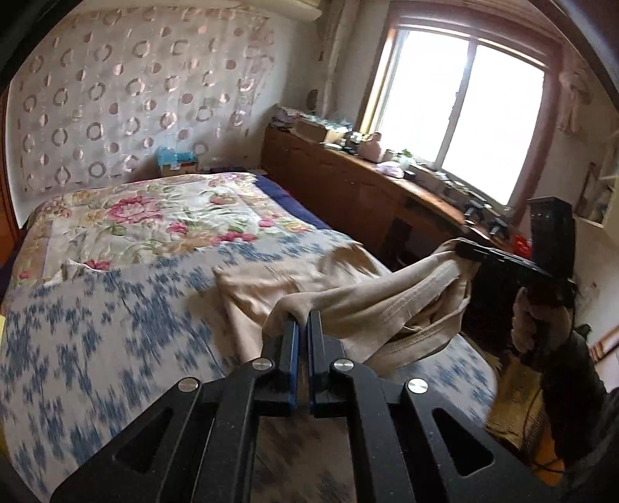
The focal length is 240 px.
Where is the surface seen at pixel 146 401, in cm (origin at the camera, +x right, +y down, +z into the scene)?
(-14.5, 13.0, 15.7)

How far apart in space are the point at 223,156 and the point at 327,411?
2.147m

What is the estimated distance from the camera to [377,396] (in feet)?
0.199

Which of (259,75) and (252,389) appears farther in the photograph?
(259,75)

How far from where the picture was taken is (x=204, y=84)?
135.6 cm

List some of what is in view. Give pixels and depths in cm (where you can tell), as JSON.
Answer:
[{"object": "wooden sideboard", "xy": [347, 181], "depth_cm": 152.1}, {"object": "beige garment", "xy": [347, 290]}, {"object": "tissue box", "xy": [175, 161], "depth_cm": 148.7}, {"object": "blue-flowered cover", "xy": [96, 329]}]

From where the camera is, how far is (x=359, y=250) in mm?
382

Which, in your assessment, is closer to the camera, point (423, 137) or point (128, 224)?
point (128, 224)

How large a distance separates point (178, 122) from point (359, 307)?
1976mm

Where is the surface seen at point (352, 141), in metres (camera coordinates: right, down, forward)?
(0.388, -0.945, 1.710)

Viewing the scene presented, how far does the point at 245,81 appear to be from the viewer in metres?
1.528

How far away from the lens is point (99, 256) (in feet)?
1.875

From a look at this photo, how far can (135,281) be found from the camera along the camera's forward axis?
0.855 ft

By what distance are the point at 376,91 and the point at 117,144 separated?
2.063m

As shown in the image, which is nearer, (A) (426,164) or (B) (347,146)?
(A) (426,164)

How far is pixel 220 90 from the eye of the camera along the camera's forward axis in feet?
4.811

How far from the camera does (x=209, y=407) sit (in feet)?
0.209

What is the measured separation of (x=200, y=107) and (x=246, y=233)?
54.20 inches
